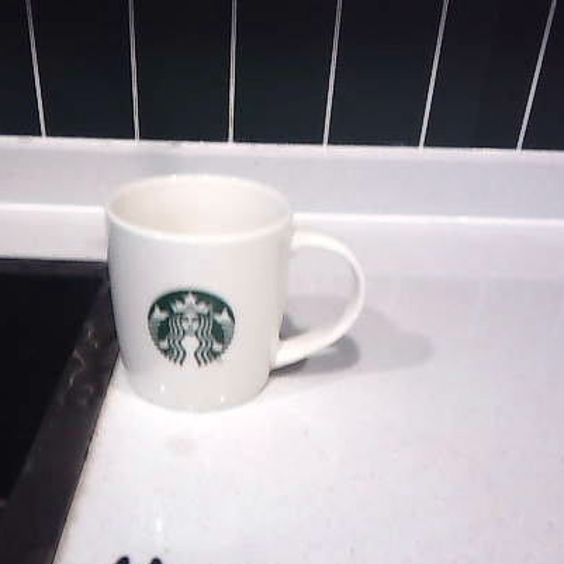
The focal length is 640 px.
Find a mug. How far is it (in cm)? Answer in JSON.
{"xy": [201, 290], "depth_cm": 26.5}
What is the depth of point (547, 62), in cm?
48.1
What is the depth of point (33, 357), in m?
0.454
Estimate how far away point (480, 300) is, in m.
0.414
